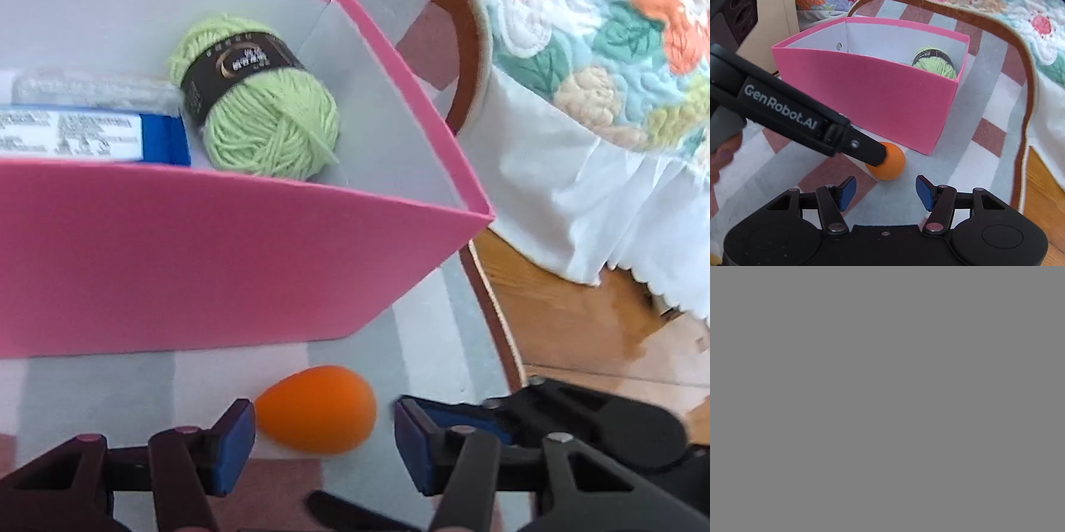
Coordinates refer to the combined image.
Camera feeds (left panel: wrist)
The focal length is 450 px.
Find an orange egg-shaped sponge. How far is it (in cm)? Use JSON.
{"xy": [315, 406], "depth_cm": 17.6}
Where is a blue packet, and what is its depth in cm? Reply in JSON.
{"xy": [58, 136], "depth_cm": 15.5}
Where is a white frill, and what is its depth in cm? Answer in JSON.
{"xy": [592, 195], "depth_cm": 37.3}
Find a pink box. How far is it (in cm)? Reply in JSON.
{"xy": [136, 270], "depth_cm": 12.5}
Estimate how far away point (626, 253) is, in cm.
56.9
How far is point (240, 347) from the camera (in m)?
0.21
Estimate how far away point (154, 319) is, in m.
0.16
